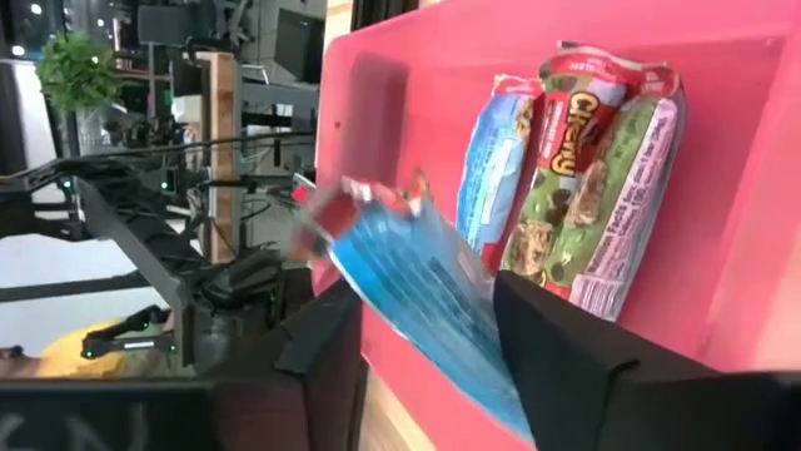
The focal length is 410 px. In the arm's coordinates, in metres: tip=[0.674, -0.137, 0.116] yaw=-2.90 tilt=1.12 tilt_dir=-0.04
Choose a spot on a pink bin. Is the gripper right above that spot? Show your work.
Pink bin: pixel (714, 305)
Where the gripper would land: (634, 261)
Gap right in the picture: about 0.017 m
Gap up in the picture: about -0.014 m
Picture right, in the arm's axes = (cos(yaw), sin(yaw)) = (cos(-2.90), sin(-2.90)) = (-0.971, -0.239)
Picture up, in the arm's axes = (-sin(yaw), cos(yaw)) = (0.239, -0.971)
Move = gap right * picture right + gap up * picture up = 0.017 * (-0.971, -0.239) + (-0.014) * (0.239, -0.971) = (-0.020, 0.010) m
New position = tip + move = (0.674, -0.137) + (-0.020, 0.010) = (0.654, -0.127) m
Length of the move = sqrt((-0.020)^2 + 0.010^2) = 0.022 m
Lined up (within 0.02 m)? 0.022 >= 0.02, so no
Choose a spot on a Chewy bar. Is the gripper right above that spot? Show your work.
Chewy bar: pixel (502, 130)
Where the gripper would land: (634, 261)
Gap right in the picture: about -0.072 m
Gap up in the picture: about 0.054 m
Picture right, in the arm's axes = (cos(yaw), sin(yaw)) = (cos(-2.90), sin(-2.90)) = (-0.971, -0.239)
Picture up, in the arm's axes = (-sin(yaw), cos(yaw)) = (0.239, -0.971)
Move = gap right * picture right + gap up * picture up = -0.072 * (-0.971, -0.239) + 0.054 * (0.239, -0.971) = (0.083, -0.035) m
New position = tip + move = (0.674, -0.137) + (0.083, -0.035) = (0.757, -0.172) m
Length of the move = sqrt(0.083^2 + (-0.035)^2) = 0.090 m
Lined up (within 0.02 m)? 0.090 >= 0.02, so no
